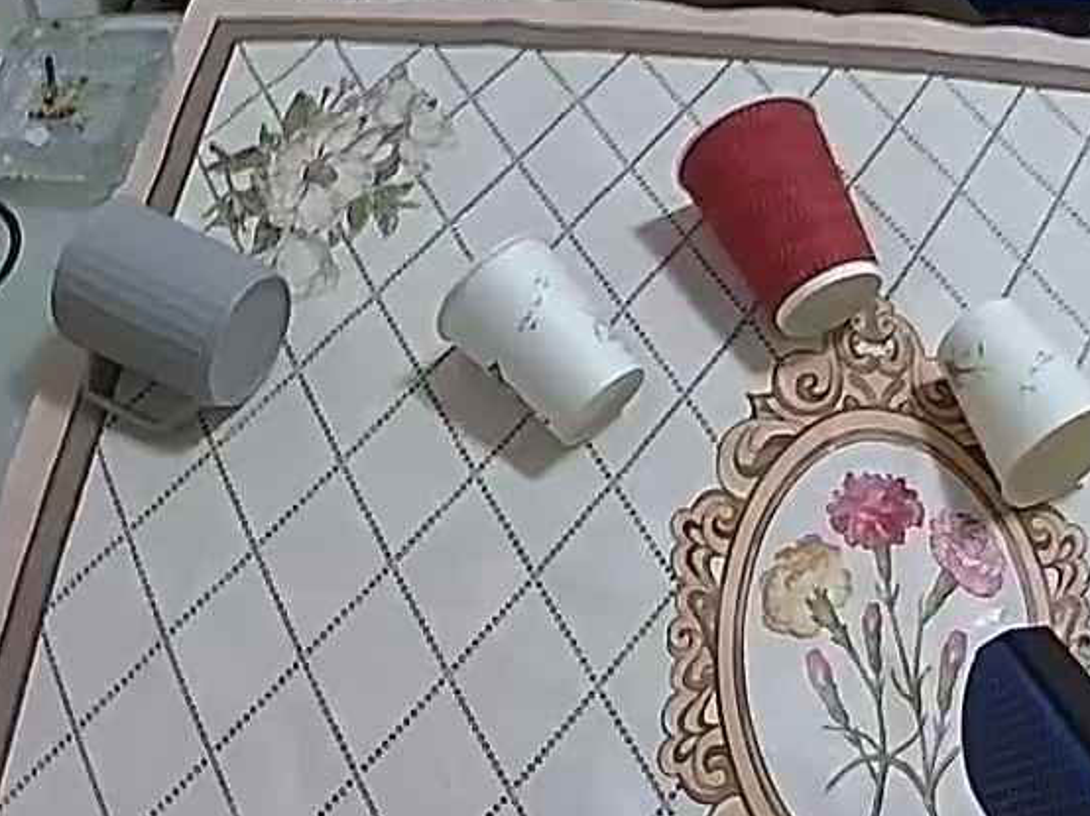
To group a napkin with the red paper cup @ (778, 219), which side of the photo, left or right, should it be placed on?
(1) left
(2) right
2
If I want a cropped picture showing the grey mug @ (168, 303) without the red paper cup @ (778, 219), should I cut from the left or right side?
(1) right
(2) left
1
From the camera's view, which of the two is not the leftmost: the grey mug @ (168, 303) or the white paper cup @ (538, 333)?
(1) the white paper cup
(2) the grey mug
1
